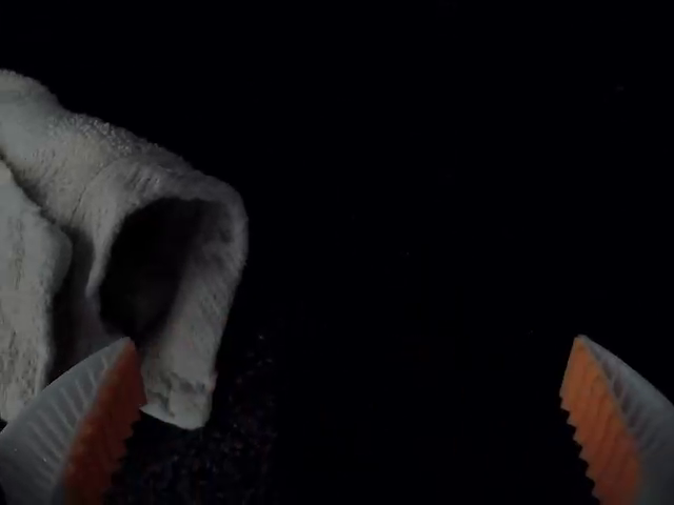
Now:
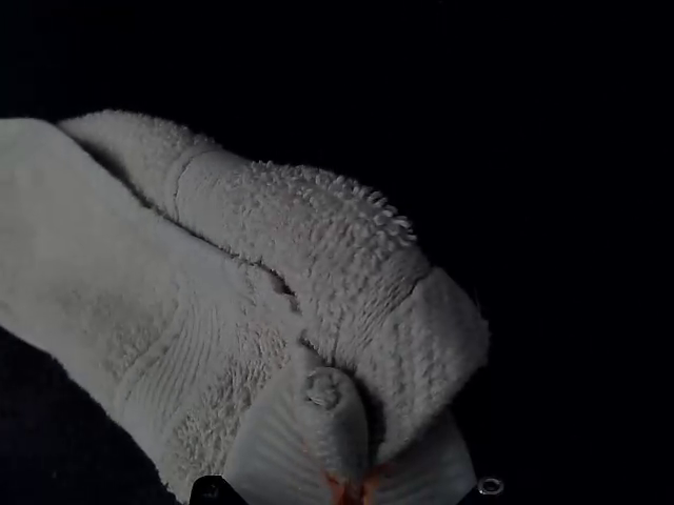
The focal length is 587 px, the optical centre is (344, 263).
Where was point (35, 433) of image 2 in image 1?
out of view
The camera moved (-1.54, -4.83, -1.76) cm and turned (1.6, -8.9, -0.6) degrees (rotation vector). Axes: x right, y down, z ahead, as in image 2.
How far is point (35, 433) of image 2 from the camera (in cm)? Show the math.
Match in image 1: out of view, so can't triangulate
Depth by eye: about 24.2 cm
